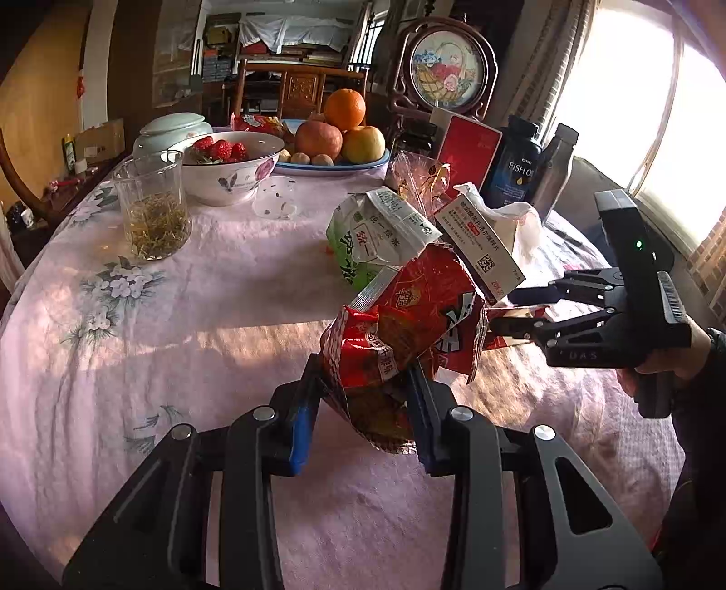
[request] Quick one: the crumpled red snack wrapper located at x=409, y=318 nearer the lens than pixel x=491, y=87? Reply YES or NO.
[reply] YES
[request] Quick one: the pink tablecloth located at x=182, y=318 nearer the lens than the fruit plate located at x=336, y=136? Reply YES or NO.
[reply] YES
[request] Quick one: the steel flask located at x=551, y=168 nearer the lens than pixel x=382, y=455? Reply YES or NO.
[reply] NO
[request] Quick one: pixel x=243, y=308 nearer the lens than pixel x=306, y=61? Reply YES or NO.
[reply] YES
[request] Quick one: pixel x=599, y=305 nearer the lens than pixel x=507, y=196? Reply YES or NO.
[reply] YES
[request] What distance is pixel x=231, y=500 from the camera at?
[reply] 4.3 centimeters
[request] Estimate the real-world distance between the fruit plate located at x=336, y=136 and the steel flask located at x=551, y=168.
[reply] 37.6 centimeters
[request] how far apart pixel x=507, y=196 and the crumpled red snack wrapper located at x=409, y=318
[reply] 40.2 centimeters
